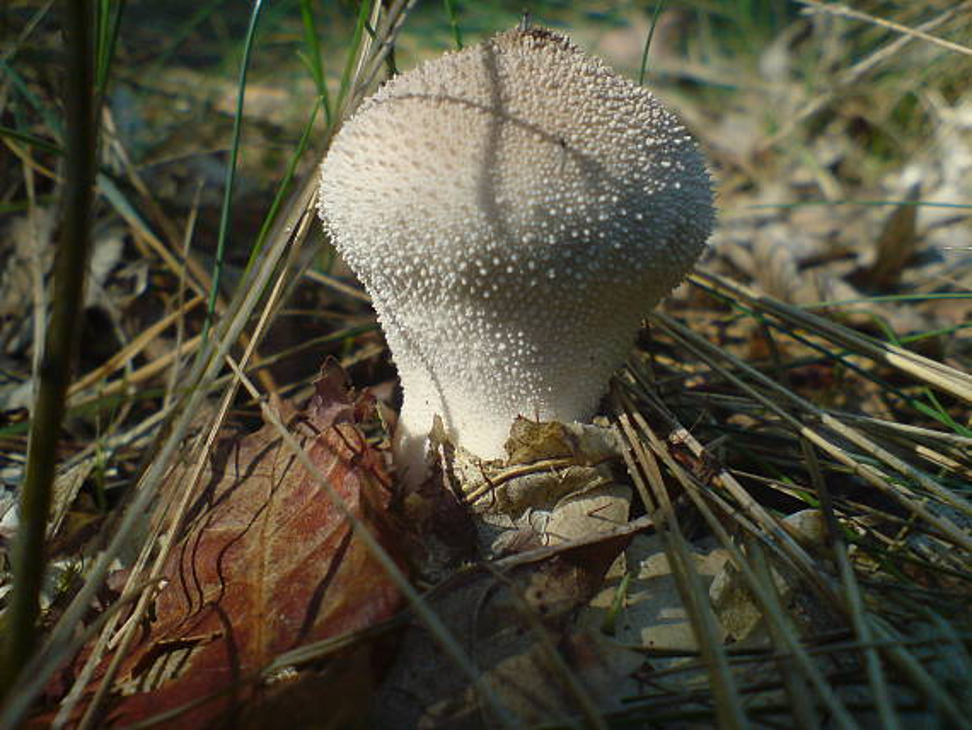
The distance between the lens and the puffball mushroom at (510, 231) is 11 centimetres.
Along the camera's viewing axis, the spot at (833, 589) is 11 centimetres out.
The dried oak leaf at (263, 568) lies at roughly 11 centimetres from the camera.
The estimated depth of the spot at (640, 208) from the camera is 11 centimetres.
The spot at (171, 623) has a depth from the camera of 11 centimetres.
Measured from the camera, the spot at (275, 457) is 13 centimetres away.
